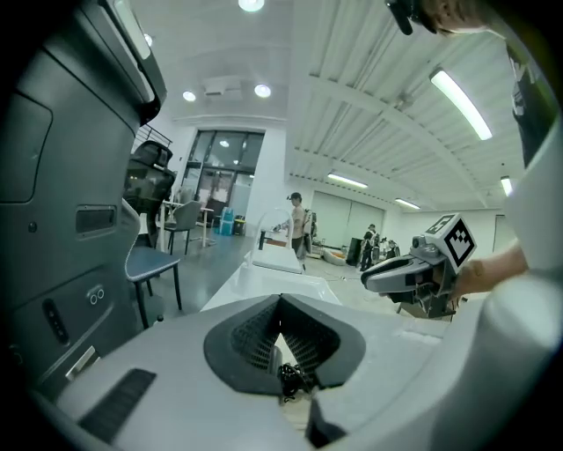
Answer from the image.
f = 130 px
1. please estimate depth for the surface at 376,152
The image puts the surface at 376,152 at a depth of 7.3 feet.
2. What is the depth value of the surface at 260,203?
In camera coordinates, the surface at 260,203 has a depth of 16.0 feet.
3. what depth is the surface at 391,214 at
The distance between the lens and the surface at 391,214 is 15.1 feet.
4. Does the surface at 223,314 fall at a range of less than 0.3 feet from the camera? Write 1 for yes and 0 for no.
1
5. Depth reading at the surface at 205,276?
The surface at 205,276 has a depth from the camera of 4.6 feet.
